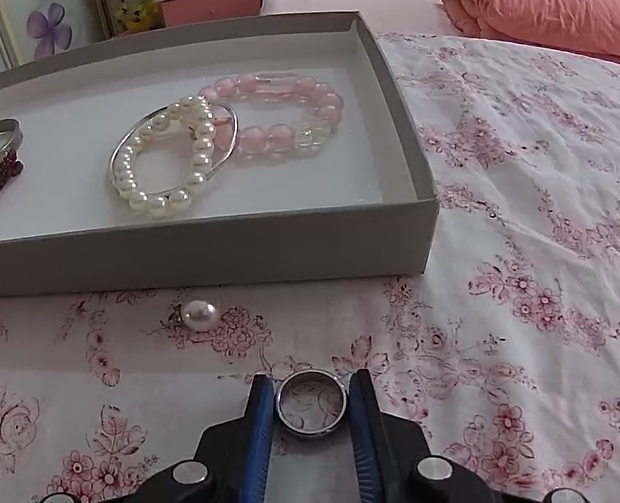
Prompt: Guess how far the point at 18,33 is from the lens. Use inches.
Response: 48.4 inches.

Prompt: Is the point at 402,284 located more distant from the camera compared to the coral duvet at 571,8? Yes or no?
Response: No.

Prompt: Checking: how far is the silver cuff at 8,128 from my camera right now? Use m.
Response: 0.254 metres.

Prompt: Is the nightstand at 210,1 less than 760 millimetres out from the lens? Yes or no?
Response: No.

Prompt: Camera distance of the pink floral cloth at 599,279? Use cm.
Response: 14.9 centimetres.

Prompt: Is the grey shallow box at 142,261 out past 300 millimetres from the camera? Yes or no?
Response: No.

